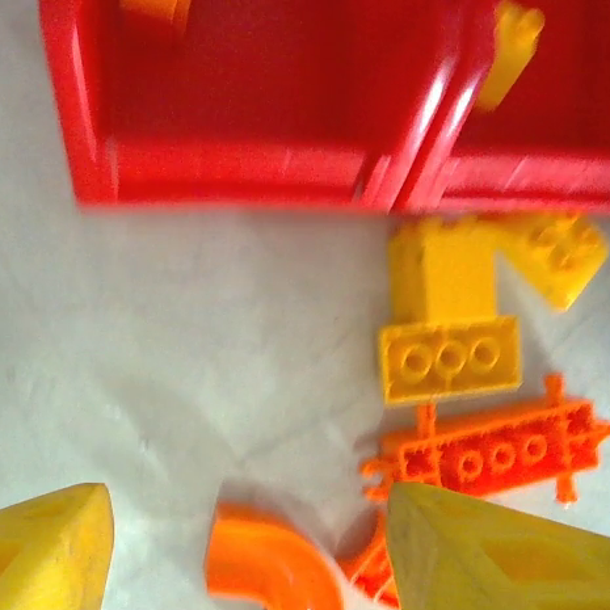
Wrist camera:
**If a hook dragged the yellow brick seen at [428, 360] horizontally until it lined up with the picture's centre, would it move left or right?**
left

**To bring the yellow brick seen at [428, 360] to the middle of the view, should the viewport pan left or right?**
right

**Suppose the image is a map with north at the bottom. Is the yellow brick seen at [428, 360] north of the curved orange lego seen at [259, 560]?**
no

